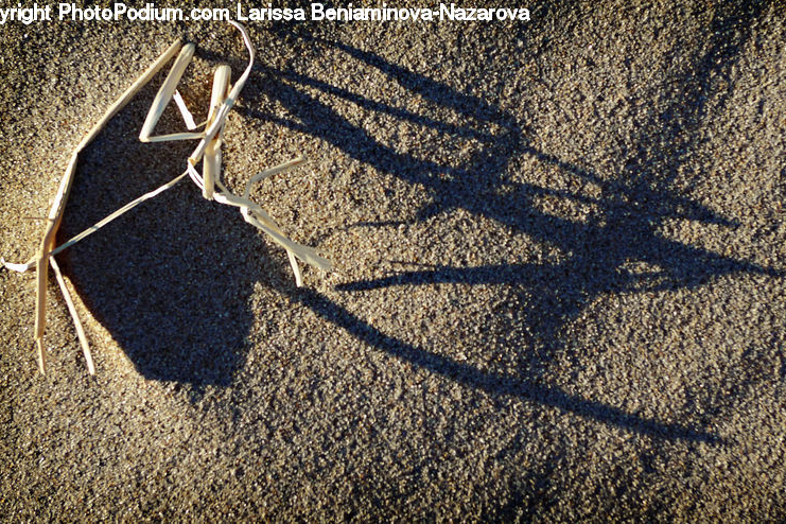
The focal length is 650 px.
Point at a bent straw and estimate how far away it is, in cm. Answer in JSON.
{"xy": [204, 182], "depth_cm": 26.8}
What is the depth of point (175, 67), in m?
0.283
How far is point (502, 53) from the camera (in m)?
0.298
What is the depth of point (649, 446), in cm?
30.0
